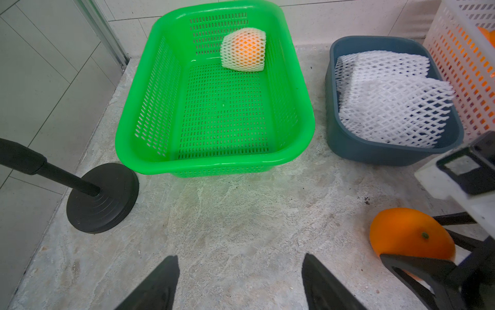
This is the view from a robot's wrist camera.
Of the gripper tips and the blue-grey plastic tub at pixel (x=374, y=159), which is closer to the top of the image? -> The blue-grey plastic tub at pixel (x=374, y=159).
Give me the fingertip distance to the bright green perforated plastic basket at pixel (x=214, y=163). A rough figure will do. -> 121 millimeters.
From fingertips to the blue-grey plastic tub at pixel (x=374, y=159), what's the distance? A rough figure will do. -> 274 millimeters.
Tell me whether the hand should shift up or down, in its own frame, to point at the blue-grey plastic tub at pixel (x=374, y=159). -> Down.
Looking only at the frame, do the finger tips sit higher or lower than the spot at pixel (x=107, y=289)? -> Higher.
